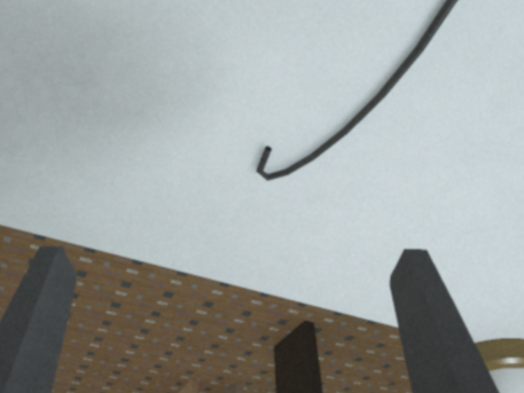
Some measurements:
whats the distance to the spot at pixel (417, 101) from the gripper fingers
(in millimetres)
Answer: 134 millimeters from the fingertips.
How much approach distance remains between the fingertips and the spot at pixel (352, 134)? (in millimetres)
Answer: Roughly 101 millimeters ahead of the tips.
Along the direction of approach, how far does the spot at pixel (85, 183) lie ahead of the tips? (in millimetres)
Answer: About 101 millimeters.
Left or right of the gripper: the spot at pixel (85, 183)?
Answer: From what I can see, left.
